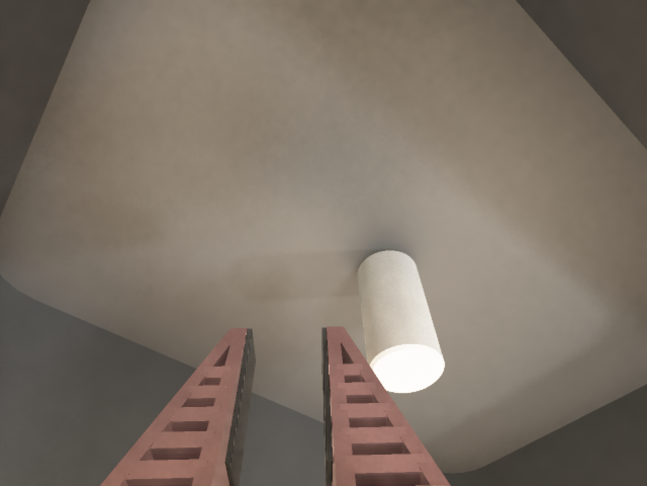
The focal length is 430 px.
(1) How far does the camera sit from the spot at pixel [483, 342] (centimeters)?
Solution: About 17.4 centimeters.
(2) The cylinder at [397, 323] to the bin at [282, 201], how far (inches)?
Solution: About 2.0 inches.
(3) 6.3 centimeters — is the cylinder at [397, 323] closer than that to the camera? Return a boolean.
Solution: False
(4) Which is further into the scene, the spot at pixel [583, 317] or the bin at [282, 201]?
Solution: The spot at pixel [583, 317].
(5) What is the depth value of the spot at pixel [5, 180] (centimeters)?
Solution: About 11.9 centimeters.
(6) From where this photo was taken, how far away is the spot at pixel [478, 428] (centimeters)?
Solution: About 21.1 centimeters.
